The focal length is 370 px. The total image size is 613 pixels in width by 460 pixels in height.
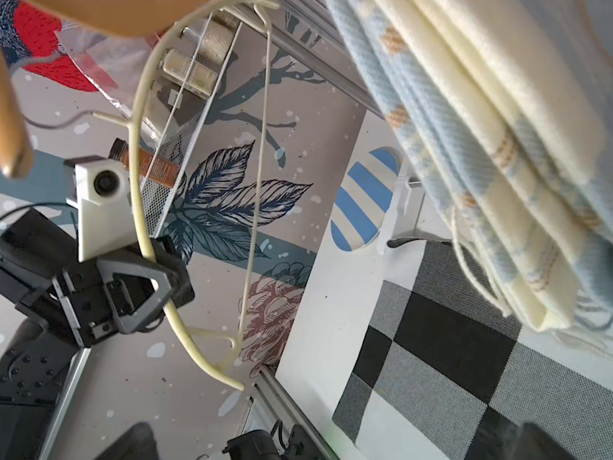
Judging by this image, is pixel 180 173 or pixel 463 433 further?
pixel 180 173

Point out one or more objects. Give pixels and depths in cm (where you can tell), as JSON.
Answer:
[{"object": "checkered scarf", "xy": [608, 420], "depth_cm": 30.5}, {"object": "cream hanger", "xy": [136, 146]}, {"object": "plaid scarf", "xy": [519, 100], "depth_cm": 13.4}]

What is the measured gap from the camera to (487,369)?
1.347 ft

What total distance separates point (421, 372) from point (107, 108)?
26.40 inches

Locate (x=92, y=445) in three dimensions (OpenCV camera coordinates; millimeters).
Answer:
(-411, 389, 759)

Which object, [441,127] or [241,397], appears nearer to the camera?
[441,127]

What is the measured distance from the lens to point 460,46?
13.4 centimetres

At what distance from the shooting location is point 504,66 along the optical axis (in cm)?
13.0

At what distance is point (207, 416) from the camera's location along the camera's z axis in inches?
33.46

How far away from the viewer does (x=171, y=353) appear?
802mm

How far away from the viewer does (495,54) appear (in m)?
0.129

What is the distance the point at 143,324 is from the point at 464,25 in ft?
1.006

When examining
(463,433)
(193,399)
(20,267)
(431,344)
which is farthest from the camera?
(193,399)

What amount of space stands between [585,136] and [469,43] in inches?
2.18

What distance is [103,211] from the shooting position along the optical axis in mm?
335

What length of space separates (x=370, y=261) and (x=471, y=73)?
536mm

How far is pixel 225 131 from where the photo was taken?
0.794m

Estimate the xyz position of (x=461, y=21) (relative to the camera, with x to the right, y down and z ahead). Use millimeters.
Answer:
(55, -69, 129)
